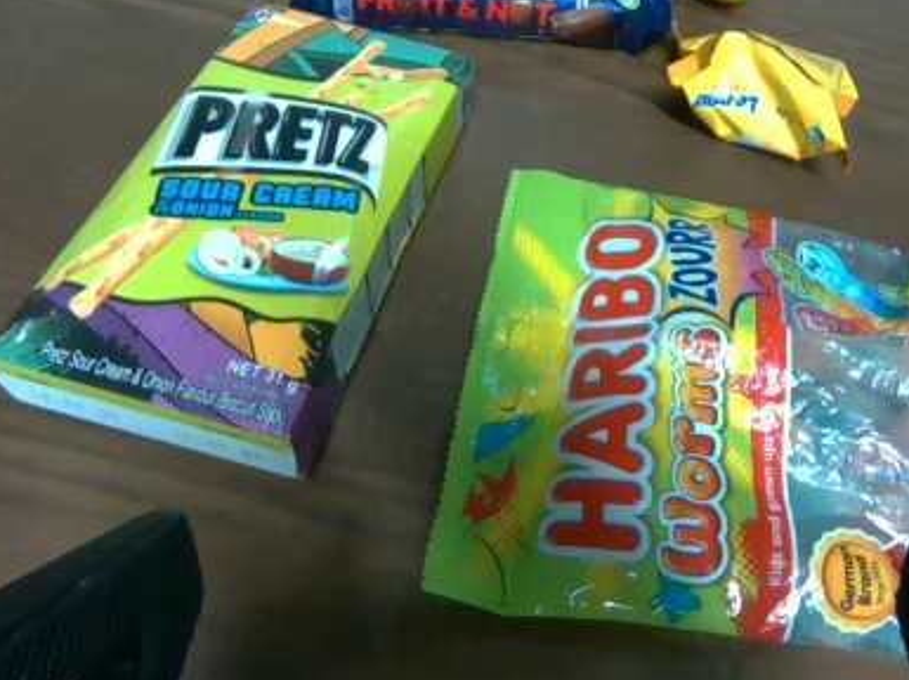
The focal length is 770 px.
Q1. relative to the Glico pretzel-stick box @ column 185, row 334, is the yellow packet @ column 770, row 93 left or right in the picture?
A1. Right

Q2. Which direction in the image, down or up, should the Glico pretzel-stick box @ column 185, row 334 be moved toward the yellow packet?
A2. Up

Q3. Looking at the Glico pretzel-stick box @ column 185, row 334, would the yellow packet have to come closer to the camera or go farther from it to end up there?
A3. Closer

